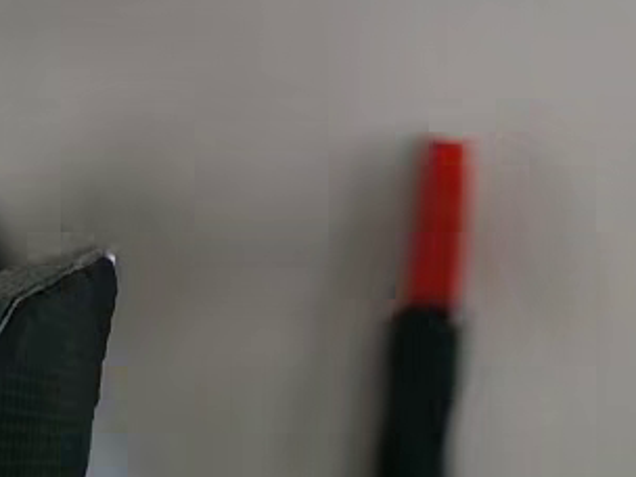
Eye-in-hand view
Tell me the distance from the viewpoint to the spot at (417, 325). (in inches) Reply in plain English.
I'd say 6.0 inches.
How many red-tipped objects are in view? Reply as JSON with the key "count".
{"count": 1}
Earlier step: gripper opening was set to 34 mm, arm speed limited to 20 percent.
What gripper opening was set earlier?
34 mm
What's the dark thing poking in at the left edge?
Likely a gripper finger
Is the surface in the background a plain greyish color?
Yes, the background is a plain grey surface.
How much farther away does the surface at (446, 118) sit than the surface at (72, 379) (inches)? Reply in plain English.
The surface at (446, 118) sits 3.3 inches further back.
